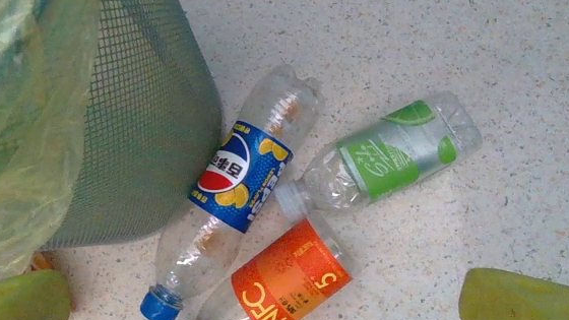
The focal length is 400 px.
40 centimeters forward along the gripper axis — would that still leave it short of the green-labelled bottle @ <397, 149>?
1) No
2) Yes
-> 1) No
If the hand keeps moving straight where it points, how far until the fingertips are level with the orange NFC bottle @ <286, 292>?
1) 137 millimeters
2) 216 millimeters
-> 1) 137 millimeters
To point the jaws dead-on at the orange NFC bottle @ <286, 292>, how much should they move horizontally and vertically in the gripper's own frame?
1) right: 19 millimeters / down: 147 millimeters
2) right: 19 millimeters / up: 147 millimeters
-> 1) right: 19 millimeters / down: 147 millimeters
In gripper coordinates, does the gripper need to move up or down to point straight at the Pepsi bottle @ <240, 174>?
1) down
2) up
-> 1) down
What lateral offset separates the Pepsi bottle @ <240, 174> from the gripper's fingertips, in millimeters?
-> Left: 15 millimeters
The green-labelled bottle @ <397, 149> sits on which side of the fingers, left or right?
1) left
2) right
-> 2) right
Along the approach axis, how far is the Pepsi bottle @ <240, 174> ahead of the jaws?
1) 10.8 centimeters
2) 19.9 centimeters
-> 2) 19.9 centimeters
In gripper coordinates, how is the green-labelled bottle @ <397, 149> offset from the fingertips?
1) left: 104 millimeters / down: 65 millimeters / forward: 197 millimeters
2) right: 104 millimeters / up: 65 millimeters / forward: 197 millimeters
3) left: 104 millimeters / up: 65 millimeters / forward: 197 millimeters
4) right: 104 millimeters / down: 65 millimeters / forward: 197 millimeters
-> 4) right: 104 millimeters / down: 65 millimeters / forward: 197 millimeters
